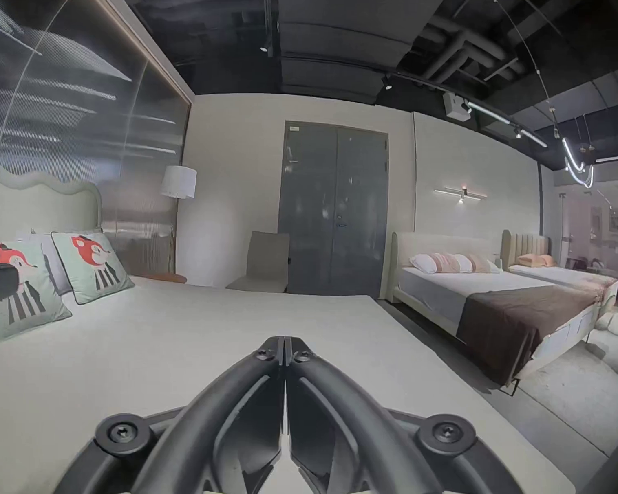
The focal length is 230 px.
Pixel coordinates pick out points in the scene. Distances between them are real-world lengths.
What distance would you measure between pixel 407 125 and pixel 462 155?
109.5 cm

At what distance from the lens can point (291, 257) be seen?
2.939m

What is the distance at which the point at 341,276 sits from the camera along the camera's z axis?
3.052 metres

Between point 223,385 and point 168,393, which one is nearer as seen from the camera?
point 223,385

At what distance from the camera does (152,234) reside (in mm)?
2160

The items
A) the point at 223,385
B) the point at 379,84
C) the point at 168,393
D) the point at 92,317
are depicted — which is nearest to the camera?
the point at 223,385

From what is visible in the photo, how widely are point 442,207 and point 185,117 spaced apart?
12.826ft

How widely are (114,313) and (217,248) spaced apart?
2.117 m

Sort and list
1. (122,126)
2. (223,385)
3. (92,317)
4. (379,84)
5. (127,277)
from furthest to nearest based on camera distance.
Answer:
(379,84)
(122,126)
(127,277)
(92,317)
(223,385)

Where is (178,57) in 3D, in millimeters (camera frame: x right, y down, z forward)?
(-2059, -3104, 2500)

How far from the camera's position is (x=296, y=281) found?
297.6 cm

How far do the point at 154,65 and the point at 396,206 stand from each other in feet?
11.367

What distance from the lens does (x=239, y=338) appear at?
756 mm

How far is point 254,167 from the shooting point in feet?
9.139

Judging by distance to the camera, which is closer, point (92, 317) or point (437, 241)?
point (92, 317)

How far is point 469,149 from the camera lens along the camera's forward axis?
3.082 m

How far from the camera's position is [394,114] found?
115.71 inches

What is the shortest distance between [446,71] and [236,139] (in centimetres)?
332.9

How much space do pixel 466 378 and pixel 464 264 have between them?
1794mm

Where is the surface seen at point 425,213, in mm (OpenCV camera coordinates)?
(1681, -470, 3061)

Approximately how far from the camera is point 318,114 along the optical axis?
281.8 cm

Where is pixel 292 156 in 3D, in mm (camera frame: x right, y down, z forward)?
(-207, -1166, 2833)
